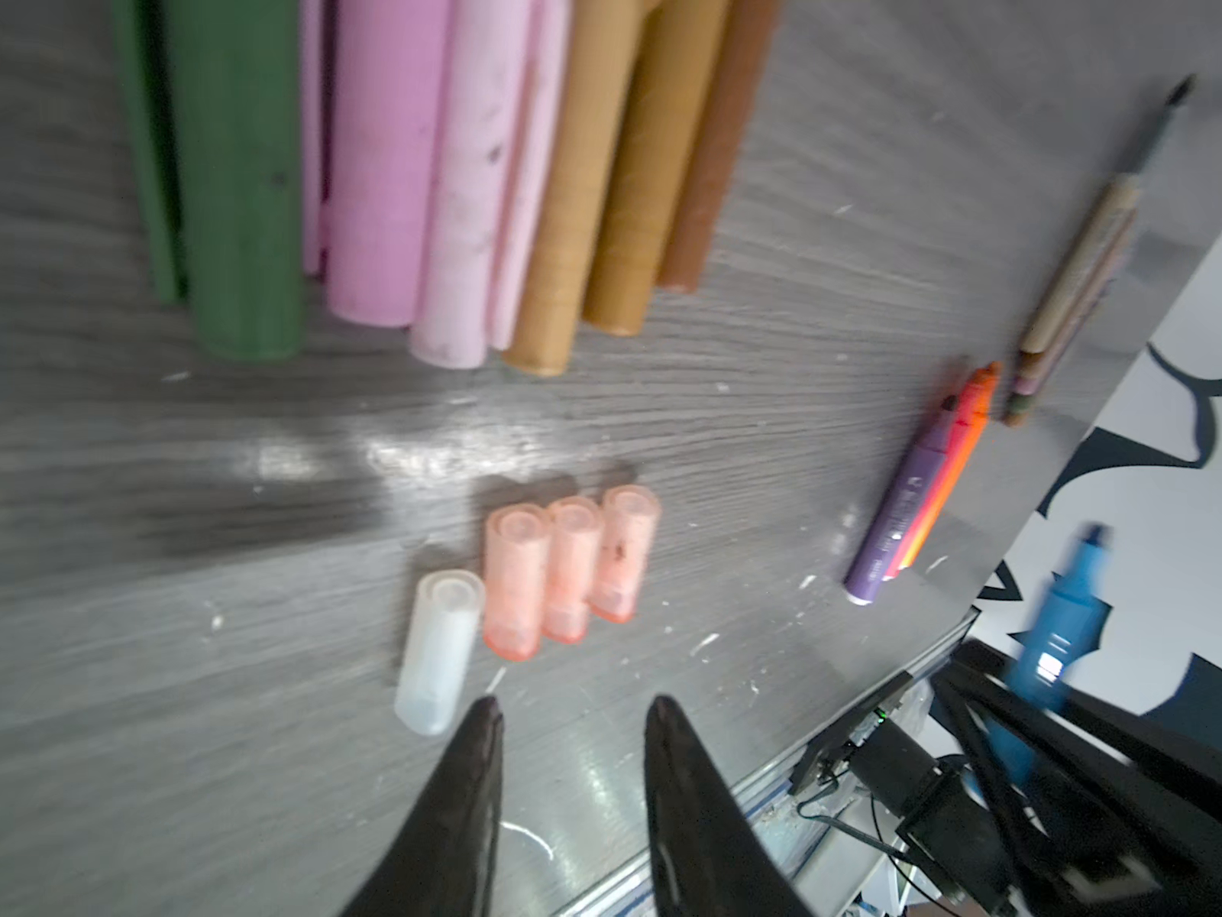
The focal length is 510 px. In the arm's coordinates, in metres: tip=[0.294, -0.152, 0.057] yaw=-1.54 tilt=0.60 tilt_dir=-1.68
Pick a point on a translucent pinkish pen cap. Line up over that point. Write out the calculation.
Translucent pinkish pen cap: pixel (631, 504)
Spot straight below the gripper: (482, 604)
Offset right in the picture ≈ 0.045 m
Offset up in the picture ≈ 0.008 m
Picture right, in the arm's axes = (cos(yaw), sin(yaw)) = (cos(-1.54), sin(-1.54)) = (0.031, -1.000)
Picture up, in the arm's axes = (-sin(yaw), cos(yaw)) = (1.000, 0.031)
Move = offset right × picture right + offset up × picture up = 0.045 × (0.031, -1.000) + 0.008 × (1.000, 0.031) = (0.009, -0.045) m
New position = tip + move = (0.294, -0.152) + (0.009, -0.045) = (0.303, -0.197) m
Distance to move = √(0.009² + (-0.045)²) = 0.046 m
Lined up before moving (within 0.02 m)? 0.046 ≥ 0.02, so no
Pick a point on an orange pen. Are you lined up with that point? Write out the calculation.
Orange pen: pixel (972, 412)
Spot straight below the gripper: (482, 604)
Offset right in the picture ≈ 0.257 m
Offset up in the picture ≈ -0.027 m (measured parallel to the ground, though from here the point appears above the landing spot)
Picture right, in the arm's axes = (cos(yaw), sin(yaw)) = (cos(-1.54), sin(-1.54)) = (0.031, -1.000)
Picture up, in the arm's axes = (-sin(yaw), cos(yaw)) = (1.000, 0.031)
Move = offset right × picture right + offset up × picture up = 0.257 × (0.031, -1.000) + (-0.027) × (1.000, 0.031) = (-0.019, -0.258) m
New position = tip + move = (0.294, -0.152) + (-0.019, -0.258) = (0.275, -0.410) m
Distance to move = √((-0.019)² + (-0.258)²) = 0.259 m
Lined up (within 0.02 m)? 0.259 ≥ 0.02, so no
